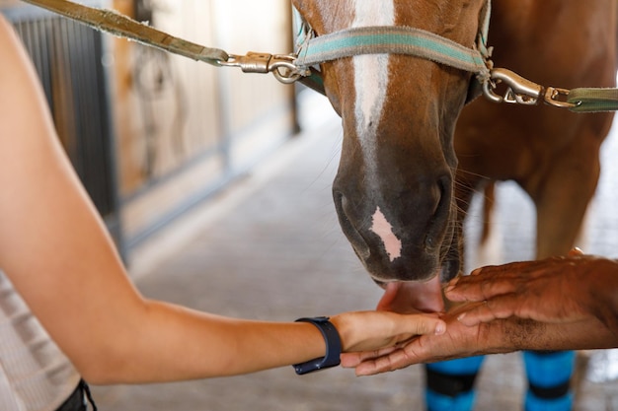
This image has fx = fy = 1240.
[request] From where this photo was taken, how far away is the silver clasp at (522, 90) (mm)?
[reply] About 1297 mm.
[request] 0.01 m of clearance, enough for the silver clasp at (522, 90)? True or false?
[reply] false
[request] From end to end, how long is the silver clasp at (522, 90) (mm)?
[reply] Somewhere around 98 mm.
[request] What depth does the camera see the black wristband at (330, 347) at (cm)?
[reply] The black wristband at (330, 347) sits about 129.1 cm away.
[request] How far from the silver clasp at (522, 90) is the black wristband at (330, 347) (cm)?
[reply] Just about 33.7 cm.
